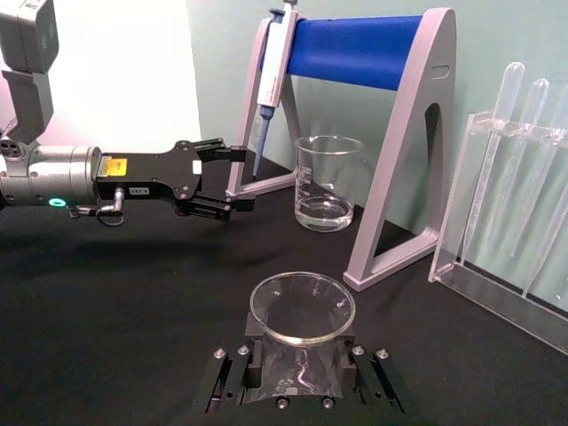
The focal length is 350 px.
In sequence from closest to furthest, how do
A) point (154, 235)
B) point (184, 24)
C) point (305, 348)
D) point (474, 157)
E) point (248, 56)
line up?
point (305, 348) → point (474, 157) → point (154, 235) → point (248, 56) → point (184, 24)

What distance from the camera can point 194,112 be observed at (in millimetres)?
1010

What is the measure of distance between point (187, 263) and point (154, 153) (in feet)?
0.454

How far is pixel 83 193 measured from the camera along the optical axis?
318mm

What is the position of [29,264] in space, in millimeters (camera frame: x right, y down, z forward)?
(-304, 61, 417)

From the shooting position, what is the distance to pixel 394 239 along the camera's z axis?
47.9 centimetres

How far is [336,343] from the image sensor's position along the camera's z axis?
0.143m

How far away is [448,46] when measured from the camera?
31.2 centimetres

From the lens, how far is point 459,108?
397 mm

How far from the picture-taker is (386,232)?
497 mm

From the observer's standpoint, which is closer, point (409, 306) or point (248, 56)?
point (409, 306)

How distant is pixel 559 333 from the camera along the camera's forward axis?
12.76 inches

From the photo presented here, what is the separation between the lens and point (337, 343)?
0.143 m

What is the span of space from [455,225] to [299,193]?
20.3 cm

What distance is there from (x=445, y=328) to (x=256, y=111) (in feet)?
1.226

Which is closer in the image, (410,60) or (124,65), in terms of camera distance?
(410,60)

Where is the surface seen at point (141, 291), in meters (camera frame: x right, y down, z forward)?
(-0.150, 0.084, 0.373)

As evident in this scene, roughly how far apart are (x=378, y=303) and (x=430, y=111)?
0.670ft

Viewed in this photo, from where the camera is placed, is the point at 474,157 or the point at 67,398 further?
the point at 474,157

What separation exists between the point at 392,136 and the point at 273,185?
312 millimetres

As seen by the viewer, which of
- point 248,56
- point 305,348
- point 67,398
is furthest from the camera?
point 248,56

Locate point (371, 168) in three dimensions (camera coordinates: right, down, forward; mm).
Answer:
(137, -69, 533)

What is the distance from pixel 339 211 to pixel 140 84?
699 millimetres
